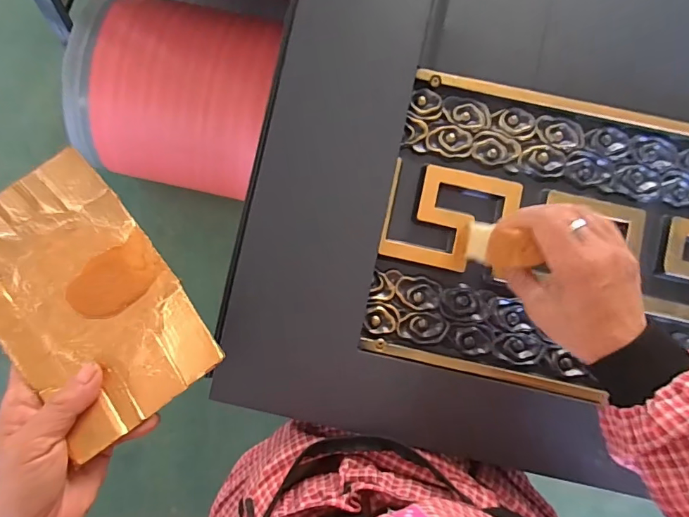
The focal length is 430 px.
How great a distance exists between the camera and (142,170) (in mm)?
987

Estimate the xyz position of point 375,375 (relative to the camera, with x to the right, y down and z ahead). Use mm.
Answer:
(30, 124, 467)

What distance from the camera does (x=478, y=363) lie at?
1.354 feet

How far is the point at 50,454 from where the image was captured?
221 millimetres

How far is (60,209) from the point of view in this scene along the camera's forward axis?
0.857 ft

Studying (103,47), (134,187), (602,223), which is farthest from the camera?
(134,187)

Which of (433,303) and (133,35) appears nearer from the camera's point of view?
(433,303)

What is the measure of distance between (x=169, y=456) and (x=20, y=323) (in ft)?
3.300

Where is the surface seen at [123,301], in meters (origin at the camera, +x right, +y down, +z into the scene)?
(-0.143, 0.028, 0.264)

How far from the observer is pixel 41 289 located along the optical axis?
0.256m

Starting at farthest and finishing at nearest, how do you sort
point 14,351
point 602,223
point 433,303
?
1. point 433,303
2. point 602,223
3. point 14,351

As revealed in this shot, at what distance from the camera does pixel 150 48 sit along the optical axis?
876 millimetres

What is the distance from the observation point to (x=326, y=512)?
333 millimetres

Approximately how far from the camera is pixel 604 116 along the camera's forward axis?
441mm

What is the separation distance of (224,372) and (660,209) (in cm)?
43.6

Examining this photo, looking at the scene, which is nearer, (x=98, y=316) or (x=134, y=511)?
(x=98, y=316)

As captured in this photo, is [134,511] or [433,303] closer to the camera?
[433,303]

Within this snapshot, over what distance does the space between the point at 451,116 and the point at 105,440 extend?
15.35 inches

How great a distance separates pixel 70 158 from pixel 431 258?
0.997 feet

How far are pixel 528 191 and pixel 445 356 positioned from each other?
174mm

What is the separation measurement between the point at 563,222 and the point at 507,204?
105mm

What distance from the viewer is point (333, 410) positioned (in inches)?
17.62

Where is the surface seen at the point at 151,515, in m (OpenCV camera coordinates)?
(-0.504, 0.670, 1.069)
